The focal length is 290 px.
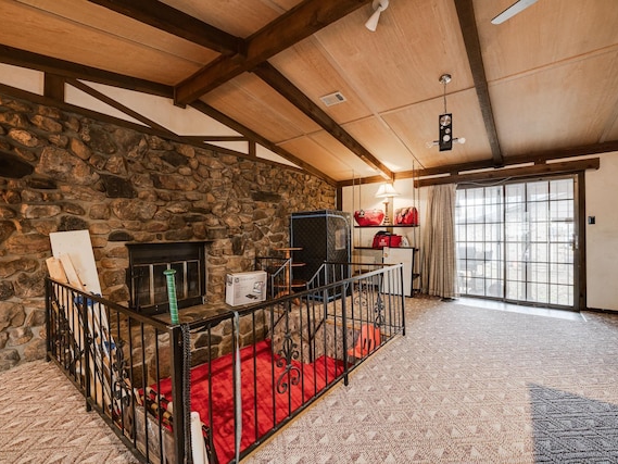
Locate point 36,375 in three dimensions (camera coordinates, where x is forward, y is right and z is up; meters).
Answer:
(2.42, -2.27, -1.19)

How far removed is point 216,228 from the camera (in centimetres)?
412

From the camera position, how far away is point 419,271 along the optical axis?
5.76 metres

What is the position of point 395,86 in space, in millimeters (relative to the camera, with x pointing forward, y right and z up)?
(3374, 1005, 1688)

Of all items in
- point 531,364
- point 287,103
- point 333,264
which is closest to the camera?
point 531,364

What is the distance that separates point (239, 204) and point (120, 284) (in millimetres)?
1899

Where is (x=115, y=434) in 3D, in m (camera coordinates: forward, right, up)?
(1.74, -1.16, -1.21)

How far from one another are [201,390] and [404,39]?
13.0 feet

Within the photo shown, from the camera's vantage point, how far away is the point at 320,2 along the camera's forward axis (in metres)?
2.33

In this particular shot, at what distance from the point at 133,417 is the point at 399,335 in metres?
2.81

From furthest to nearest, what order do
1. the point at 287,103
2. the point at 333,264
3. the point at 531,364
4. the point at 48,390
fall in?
the point at 333,264
the point at 287,103
the point at 531,364
the point at 48,390

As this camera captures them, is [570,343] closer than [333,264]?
Yes

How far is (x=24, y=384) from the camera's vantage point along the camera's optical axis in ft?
7.51

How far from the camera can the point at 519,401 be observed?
85.2 inches

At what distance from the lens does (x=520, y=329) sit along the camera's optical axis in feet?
12.1

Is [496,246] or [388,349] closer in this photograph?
[388,349]

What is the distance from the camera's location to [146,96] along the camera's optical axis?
3483 mm

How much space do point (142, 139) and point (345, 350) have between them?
3239 mm

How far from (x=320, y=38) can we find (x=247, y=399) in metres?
3.50

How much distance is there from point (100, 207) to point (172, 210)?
76 cm

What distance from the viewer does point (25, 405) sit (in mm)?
2014

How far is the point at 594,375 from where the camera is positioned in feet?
8.31

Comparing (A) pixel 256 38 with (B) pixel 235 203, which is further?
(B) pixel 235 203
